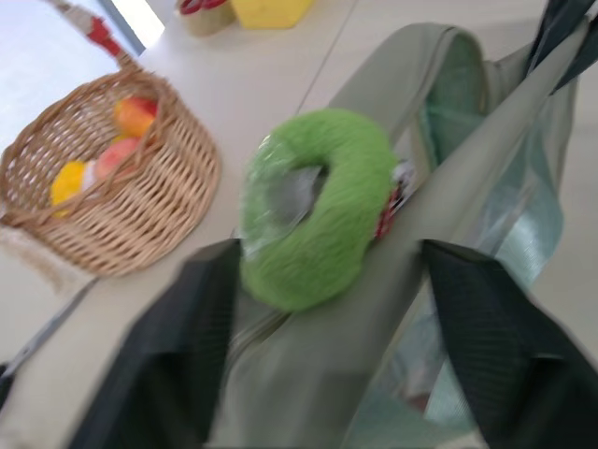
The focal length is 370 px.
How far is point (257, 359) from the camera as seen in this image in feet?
0.33

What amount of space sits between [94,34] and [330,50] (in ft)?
0.88

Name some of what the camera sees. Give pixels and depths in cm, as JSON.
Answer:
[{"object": "green plush keychain", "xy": [313, 207], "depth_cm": 10.2}]

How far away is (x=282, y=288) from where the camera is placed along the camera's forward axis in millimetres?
100

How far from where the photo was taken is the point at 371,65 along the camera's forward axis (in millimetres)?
162

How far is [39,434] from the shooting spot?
300mm

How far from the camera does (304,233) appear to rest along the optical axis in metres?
0.10

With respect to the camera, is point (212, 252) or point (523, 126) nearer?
point (212, 252)

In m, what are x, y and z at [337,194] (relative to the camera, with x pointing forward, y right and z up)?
(0.096, 0.010, 0.008)

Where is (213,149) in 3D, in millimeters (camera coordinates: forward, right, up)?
(387, -89, 81)

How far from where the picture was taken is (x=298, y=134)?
109 millimetres

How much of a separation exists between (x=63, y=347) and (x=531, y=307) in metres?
0.39

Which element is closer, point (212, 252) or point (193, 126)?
point (212, 252)

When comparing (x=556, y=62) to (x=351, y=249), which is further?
(x=556, y=62)

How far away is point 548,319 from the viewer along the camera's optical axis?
0.221 ft

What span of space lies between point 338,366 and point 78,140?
1.444ft

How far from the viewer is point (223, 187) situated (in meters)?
0.38

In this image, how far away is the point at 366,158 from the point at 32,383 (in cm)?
38.4
